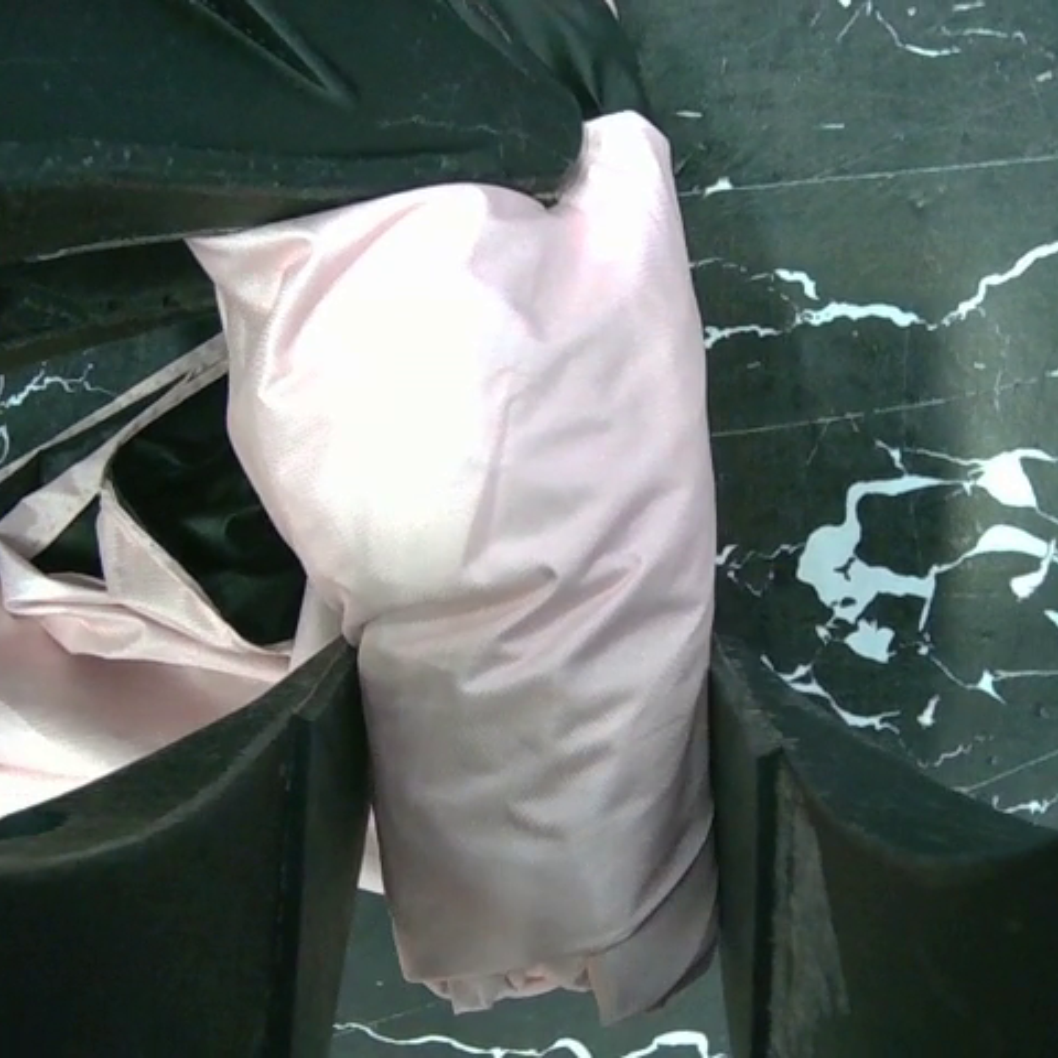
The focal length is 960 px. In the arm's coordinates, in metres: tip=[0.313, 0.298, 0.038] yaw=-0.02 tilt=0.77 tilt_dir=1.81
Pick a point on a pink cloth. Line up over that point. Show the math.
Pink cloth: pixel (461, 351)
Where the gripper would land: (539, 651)
Error right in the image ≈ 0.002 m
Error up in the image ≈ 0.043 m
Image right, in the arm's axes = (cos(yaw), sin(yaw)) = (cos(-0.02), sin(-0.02)) = (1.000, -0.020)
Image up, in the arm's axes = (-sin(yaw), cos(yaw)) = (0.020, 1.000)
Move = error right · image right + error up · image up = 0.002 · (1.000, -0.020) + 0.043 · (0.020, 1.000) = (0.003, 0.043) m
New position = tip + move = (0.313, 0.298) + (0.003, 0.043) = (0.316, 0.341) m
Length of the move = √(0.003² + 0.043²) = 0.043 m
Already lined up (within 0.02 m)? 0.043 ≥ 0.02, so no
